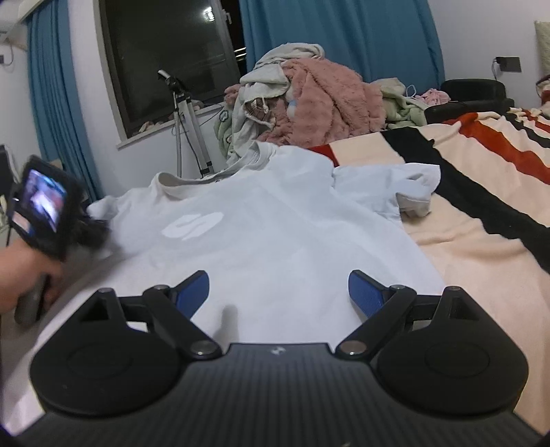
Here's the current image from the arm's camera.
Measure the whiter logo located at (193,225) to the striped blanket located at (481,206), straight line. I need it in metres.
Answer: approx. 0.381 metres
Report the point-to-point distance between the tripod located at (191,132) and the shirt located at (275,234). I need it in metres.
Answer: approx. 1.150 metres
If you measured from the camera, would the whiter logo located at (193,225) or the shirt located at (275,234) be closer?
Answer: the shirt
